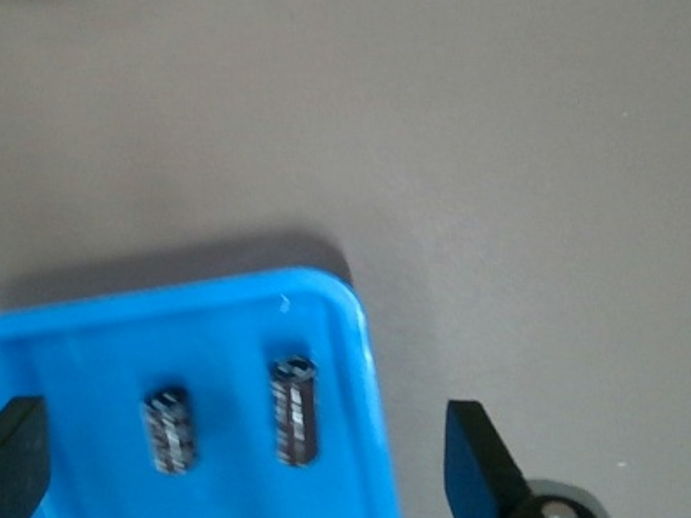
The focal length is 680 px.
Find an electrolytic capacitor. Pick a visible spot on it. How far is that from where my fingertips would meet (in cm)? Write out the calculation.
Where the fingertips would meet: at (246, 436), depth ≈ 16.4 cm
Electrolytic capacitor: at (293, 374), depth ≈ 40.5 cm
Ahead = object depth − fingertip depth = 40.5 − 16.4 = 24.1 cm
Right of the fingertips ≈ 1.3 cm
Down from the fingertips ≈ 5.4 cm
Distance = √(ahead² + right² + down²) = √(24.1² + 1.3² + 5.4²) = 24.7 cm
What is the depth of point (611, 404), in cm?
43.2
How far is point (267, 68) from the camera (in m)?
0.38
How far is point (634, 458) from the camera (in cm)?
44.3
